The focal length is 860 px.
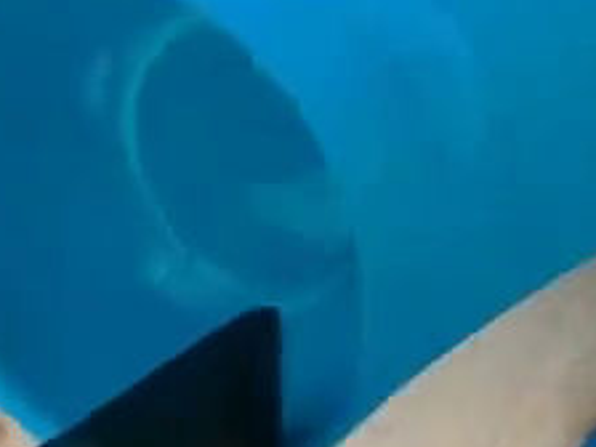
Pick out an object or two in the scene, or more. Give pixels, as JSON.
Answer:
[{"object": "light blue cup", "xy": [336, 171]}]

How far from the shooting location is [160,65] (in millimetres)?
108

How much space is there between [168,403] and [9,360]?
0.033 m

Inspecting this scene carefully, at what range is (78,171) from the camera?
4.39 inches

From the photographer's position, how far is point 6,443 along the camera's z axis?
0.567 ft

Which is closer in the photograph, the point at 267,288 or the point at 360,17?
the point at 360,17

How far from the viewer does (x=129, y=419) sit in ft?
0.248

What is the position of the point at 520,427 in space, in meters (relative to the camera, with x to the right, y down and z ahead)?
(0.028, 0.026, 0.107)

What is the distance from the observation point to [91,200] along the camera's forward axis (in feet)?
0.371

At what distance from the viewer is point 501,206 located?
7.3 centimetres

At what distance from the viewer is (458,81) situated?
2.73 inches

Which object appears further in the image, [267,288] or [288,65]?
[267,288]

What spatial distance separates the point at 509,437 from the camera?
0.357 feet

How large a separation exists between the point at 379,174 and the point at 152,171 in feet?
0.174

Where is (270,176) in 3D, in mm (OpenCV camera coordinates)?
(-3, -6, 109)

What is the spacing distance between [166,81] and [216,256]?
0.080 feet

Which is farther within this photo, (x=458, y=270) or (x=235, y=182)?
(x=235, y=182)

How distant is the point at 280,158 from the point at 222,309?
2.4cm
